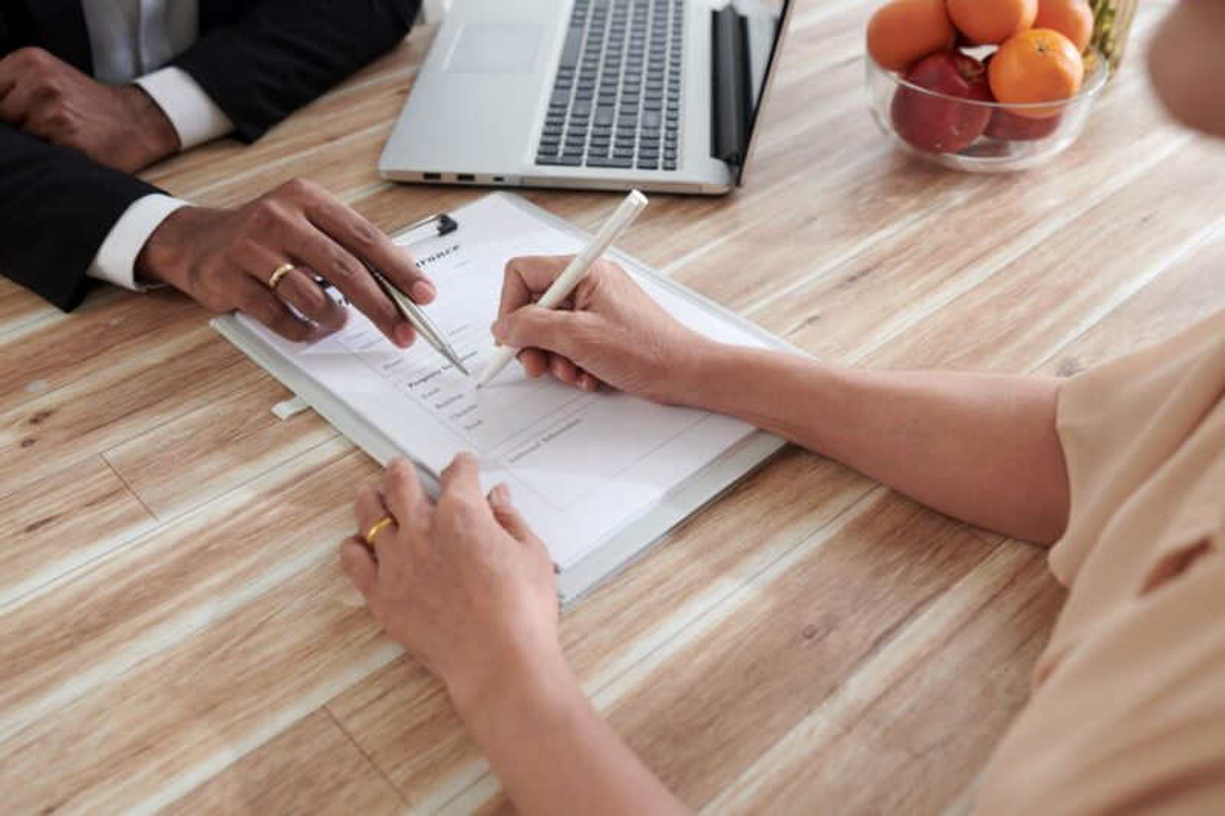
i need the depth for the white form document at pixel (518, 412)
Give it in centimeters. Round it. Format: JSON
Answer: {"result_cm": 87}
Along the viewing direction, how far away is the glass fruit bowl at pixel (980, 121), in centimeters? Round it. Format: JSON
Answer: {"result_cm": 106}
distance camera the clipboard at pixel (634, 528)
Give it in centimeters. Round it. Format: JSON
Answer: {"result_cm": 80}
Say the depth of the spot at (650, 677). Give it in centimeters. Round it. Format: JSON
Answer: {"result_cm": 74}
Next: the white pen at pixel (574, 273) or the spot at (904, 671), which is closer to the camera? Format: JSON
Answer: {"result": "spot at (904, 671)"}
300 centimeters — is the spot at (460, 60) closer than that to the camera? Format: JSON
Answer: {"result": true}
